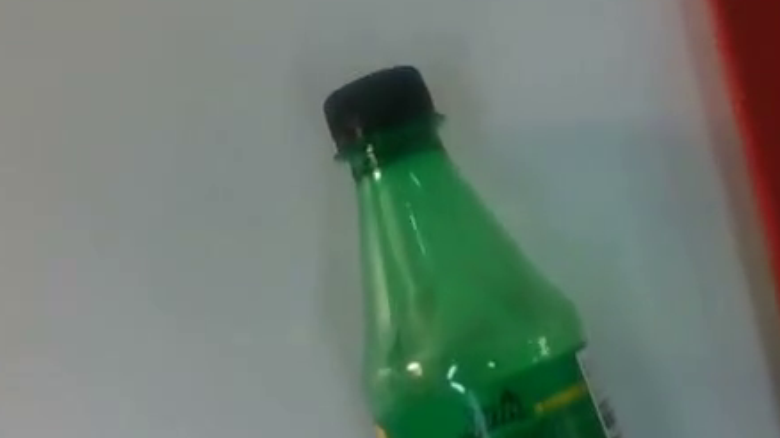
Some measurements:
Prompt: Give me the width of the black cap seen at x=387, y=100, please. [millimeters]
Response: around 16 millimetres

Prompt: Report the longest visible dimension of the black cap seen at x=387, y=100. [millimeters]
Response: around 28 millimetres

